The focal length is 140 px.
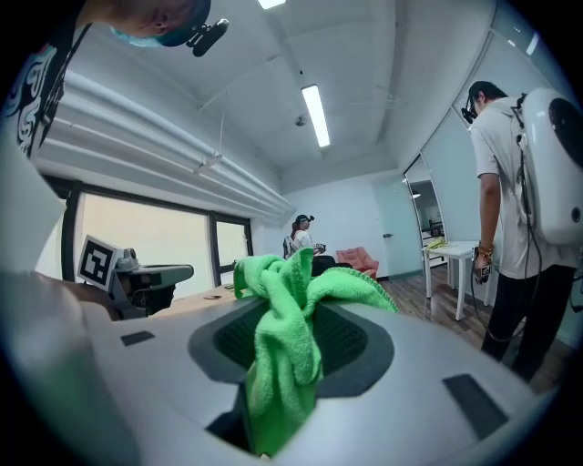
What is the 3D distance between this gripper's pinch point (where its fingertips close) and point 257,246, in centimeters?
276.3

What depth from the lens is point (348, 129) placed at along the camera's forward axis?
8.349 feet

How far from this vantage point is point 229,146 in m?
2.006

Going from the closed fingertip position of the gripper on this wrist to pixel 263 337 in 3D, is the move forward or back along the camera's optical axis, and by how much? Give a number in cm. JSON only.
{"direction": "back", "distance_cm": 3.5}

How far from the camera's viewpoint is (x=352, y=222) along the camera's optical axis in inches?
120.06

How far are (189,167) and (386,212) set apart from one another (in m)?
3.630

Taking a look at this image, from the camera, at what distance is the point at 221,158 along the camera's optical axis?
1.083m

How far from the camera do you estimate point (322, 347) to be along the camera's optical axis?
7.6cm

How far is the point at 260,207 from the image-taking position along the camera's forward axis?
9.165ft

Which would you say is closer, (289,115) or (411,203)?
(289,115)

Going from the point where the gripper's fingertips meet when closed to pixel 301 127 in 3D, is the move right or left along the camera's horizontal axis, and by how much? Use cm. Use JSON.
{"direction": "right", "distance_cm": 18.9}

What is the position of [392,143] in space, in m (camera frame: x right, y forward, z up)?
(2.335, 2.445, 1.996)

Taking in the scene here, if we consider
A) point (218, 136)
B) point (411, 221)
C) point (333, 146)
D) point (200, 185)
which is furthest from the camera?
point (333, 146)

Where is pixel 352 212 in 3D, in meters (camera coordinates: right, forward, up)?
(1.448, 3.067, 0.387)

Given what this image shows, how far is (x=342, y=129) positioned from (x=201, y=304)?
3.780 m

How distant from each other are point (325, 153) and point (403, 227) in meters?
2.689

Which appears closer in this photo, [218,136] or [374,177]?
[218,136]

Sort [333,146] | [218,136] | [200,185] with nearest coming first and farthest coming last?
[200,185]
[218,136]
[333,146]

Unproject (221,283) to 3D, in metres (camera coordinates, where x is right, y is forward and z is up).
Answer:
(-1.078, 1.880, -0.843)

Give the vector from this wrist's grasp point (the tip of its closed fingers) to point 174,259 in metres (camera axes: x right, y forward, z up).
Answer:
(-1.400, 1.210, -0.320)

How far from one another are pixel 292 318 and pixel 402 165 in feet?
12.437

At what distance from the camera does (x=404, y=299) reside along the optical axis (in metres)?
1.601

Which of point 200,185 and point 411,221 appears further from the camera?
point 411,221

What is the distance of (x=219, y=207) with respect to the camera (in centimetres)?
192.6

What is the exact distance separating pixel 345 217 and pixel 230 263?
2.670m

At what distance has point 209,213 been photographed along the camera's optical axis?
1903mm

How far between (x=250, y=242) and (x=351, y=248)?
2.257 m
